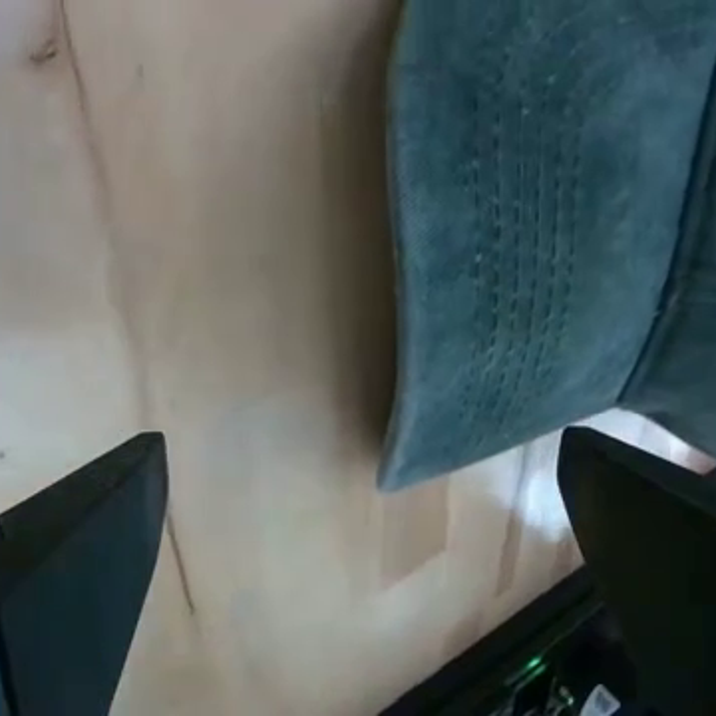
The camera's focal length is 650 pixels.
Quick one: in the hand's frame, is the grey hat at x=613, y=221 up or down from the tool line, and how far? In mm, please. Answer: up 34
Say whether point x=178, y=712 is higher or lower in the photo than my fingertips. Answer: Lower
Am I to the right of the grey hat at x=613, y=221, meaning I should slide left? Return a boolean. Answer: False
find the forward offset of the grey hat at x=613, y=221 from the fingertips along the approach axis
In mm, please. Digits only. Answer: 44
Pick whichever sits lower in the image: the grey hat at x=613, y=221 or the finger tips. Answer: The finger tips
